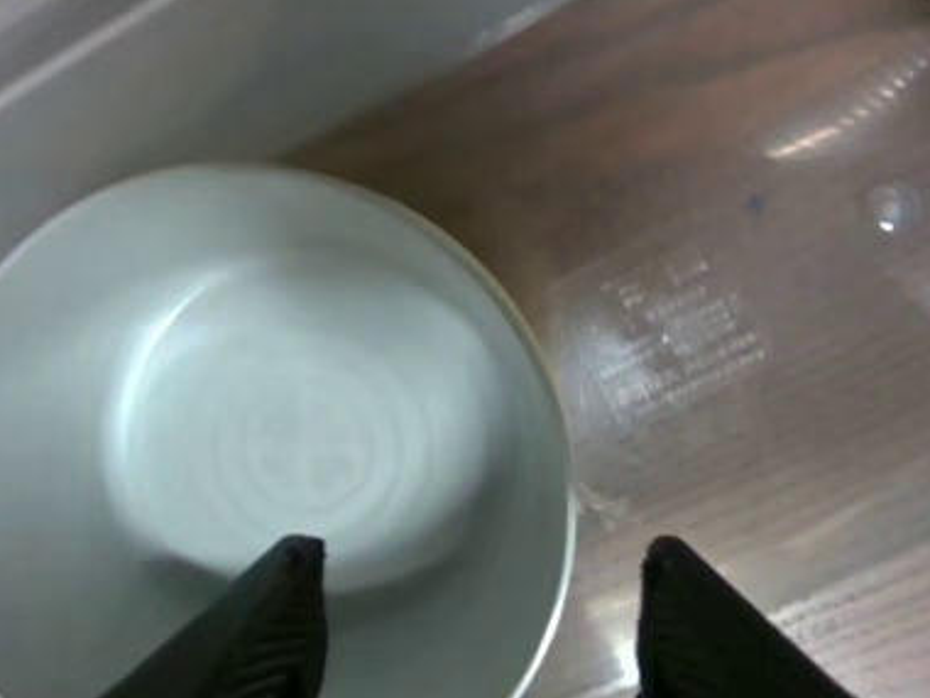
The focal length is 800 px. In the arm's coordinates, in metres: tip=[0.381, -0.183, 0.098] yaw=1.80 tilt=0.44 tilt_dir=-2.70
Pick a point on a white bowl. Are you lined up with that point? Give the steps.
White bowl: at (243, 432)
Going straight down, the gripper lands at: (500, 449)
Offset right in the image: about -0.061 m
Offset up in the image: about 0.000 m
Image right, in the arm's axes = (cos(yaw), sin(yaw)) = (cos(1.80), sin(1.80)) = (-0.227, 0.974)
Image up, in the arm's axes = (-sin(yaw), cos(yaw)) = (-0.974, -0.227)
Move = offset right * image right + offset up * image up = -0.061 * (-0.227, 0.974) + 0.000 * (-0.974, -0.227) = (0.014, -0.059) m
New position = tip + move = (0.381, -0.183) + (0.014, -0.059) = (0.395, -0.242) m
Length of the move = sqrt(0.014^2 + (-0.059)^2) = 0.061 m
Lined up (within 0.02 m)? 0.061 >= 0.02, so no
